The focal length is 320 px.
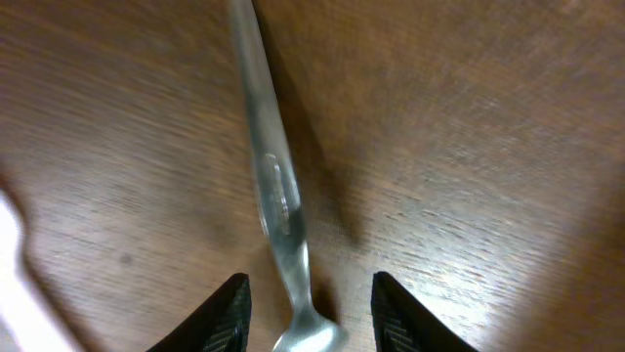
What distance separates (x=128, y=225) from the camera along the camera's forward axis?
10.0cm

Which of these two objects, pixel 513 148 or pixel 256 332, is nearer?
pixel 513 148

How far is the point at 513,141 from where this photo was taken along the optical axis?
8.8cm

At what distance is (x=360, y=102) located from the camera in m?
0.084

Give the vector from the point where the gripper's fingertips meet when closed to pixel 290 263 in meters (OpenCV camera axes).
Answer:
(-0.007, -0.005, 0.009)

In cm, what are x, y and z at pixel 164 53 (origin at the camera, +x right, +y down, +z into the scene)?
(-3.8, -3.1, 8.0)

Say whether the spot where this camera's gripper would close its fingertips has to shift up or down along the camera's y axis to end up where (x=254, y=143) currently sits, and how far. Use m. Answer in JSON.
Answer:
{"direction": "up", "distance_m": 0.043}

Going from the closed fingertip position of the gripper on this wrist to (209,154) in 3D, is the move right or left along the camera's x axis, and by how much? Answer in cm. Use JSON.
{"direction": "left", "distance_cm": 2.9}

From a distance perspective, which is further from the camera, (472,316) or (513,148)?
(472,316)

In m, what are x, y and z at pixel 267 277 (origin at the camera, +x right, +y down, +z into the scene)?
(-0.016, 0.034, 0.107)

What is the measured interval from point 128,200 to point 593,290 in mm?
157

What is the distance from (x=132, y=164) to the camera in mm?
92

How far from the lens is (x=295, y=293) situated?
11.0 centimetres

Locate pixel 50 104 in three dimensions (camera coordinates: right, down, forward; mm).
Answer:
(-71, -20, 85)

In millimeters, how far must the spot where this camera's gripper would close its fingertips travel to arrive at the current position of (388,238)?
29

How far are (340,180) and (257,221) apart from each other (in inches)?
1.14

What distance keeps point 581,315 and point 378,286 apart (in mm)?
86

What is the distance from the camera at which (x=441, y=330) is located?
6.1cm

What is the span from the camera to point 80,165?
92mm

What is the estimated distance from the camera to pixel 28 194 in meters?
0.095

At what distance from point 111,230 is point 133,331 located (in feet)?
0.146

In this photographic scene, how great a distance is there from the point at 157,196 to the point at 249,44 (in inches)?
2.06

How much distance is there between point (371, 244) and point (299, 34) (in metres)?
0.065

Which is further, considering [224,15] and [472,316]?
[472,316]

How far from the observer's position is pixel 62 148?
9.0 centimetres
